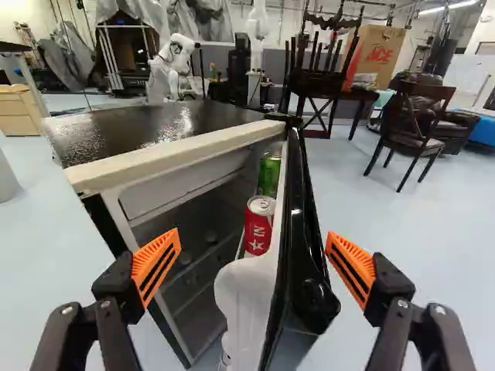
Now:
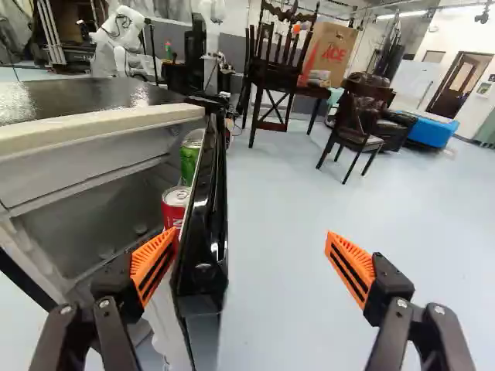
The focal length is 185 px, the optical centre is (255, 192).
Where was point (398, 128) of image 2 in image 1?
[457, 129]
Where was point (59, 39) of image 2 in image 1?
[117, 68]
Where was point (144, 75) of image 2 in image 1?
[193, 95]
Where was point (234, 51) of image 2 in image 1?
[274, 64]
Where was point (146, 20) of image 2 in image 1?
[196, 45]
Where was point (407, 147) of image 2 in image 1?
[468, 149]
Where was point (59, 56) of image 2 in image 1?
[117, 83]
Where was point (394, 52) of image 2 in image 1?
[445, 47]
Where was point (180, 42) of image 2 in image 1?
[224, 62]
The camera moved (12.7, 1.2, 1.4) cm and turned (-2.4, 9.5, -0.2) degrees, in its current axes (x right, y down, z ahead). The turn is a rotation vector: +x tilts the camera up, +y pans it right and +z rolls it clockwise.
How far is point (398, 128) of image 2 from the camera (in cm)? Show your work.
Match in image 1: (457, 129)
Lens distortion: too large to triangulate
Depth ~ 260.9 cm
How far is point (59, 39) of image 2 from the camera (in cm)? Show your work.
Match in image 1: (117, 68)
Lens distortion: too large to triangulate
Depth ~ 360.5 cm
